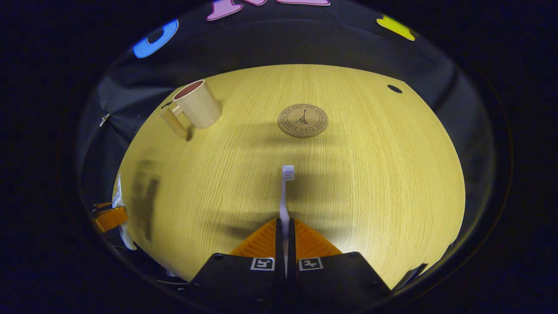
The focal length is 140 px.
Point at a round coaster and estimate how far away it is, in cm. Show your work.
Pixel: (303, 120)
Opposite edges: (277, 120), (328, 120)
Size in the image = 328 − 277 = 51 px
Real size ≈ 9.7 cm
Depth = focal length × real size ÷ size in the image = 140 × 9.7 ÷ 51 = 26.6 cm
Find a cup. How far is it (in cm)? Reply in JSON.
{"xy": [194, 100], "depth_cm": 20.7}
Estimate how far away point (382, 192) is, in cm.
16.5
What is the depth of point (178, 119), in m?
0.325
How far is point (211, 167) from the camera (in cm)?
22.7
